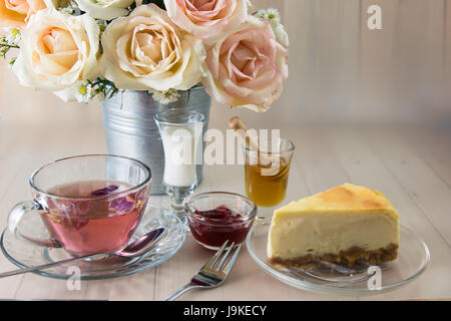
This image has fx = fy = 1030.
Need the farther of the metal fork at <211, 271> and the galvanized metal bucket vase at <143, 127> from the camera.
galvanized metal bucket vase
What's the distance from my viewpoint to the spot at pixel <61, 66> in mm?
818
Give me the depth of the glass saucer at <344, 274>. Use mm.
813
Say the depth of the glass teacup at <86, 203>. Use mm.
780
